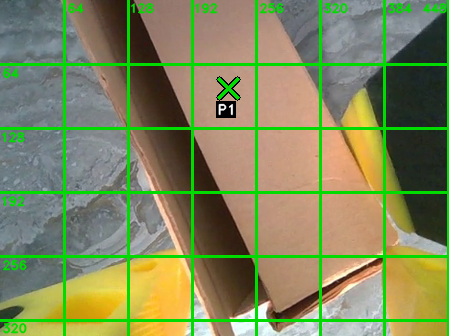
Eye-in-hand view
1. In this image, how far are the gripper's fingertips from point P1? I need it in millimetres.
I estimate 47 millimetres.
